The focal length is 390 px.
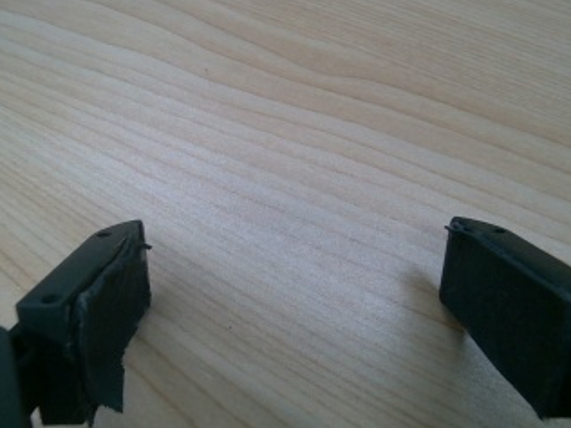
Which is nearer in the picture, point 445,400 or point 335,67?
point 445,400

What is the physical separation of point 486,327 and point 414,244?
0.039 metres

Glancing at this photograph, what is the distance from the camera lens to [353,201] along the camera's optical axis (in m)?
0.121

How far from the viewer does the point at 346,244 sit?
0.114 metres

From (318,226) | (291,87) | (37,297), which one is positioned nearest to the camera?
(37,297)

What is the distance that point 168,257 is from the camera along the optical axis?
0.359ft

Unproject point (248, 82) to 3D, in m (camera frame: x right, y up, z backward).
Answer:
(-0.014, 0.048, -0.143)

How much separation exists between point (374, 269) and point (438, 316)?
0.020 metres

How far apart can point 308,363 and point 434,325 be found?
0.035 metres

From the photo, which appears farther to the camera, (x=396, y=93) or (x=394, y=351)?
(x=396, y=93)

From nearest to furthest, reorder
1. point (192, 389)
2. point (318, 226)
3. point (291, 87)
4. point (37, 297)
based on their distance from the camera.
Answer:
1. point (37, 297)
2. point (192, 389)
3. point (318, 226)
4. point (291, 87)

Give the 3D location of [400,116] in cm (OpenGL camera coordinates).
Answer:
(4.0, 3.4, -13.9)

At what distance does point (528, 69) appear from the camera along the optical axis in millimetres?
153

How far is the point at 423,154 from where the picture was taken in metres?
0.131

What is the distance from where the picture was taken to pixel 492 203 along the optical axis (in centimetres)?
12.4

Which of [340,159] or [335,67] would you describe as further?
[335,67]

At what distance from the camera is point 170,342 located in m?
0.099

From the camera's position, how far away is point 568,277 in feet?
0.214

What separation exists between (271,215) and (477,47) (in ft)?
0.363

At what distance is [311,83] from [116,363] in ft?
0.370

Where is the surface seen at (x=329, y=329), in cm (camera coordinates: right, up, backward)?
(1.1, -3.0, -10.3)

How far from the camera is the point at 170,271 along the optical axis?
10.8 cm
